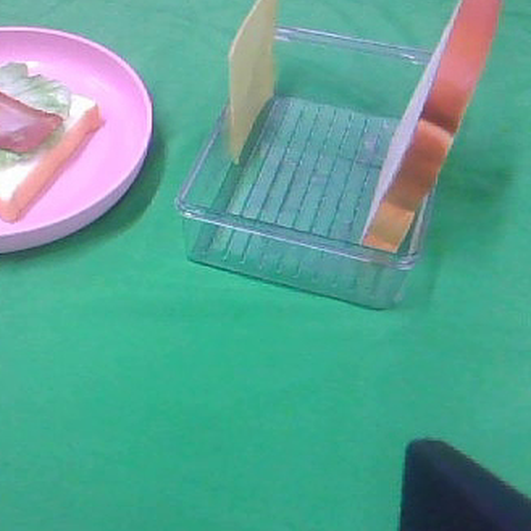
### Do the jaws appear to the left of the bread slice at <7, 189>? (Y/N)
N

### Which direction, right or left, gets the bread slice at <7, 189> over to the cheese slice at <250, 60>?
right

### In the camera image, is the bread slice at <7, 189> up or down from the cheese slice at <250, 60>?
down

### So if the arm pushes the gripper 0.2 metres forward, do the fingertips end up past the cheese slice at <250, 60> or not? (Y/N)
N

